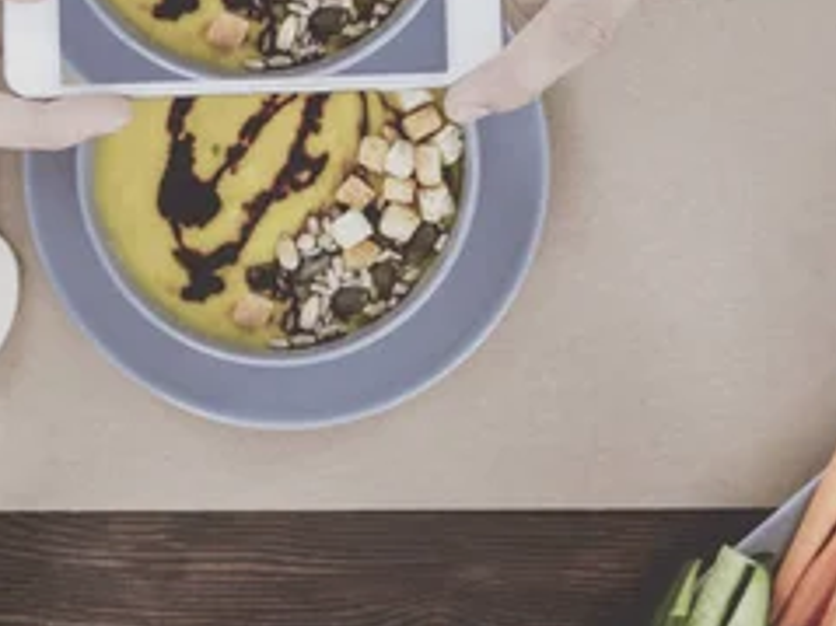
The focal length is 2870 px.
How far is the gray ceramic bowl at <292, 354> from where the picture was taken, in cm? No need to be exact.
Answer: 88 cm
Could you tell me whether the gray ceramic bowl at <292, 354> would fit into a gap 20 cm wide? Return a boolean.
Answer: true
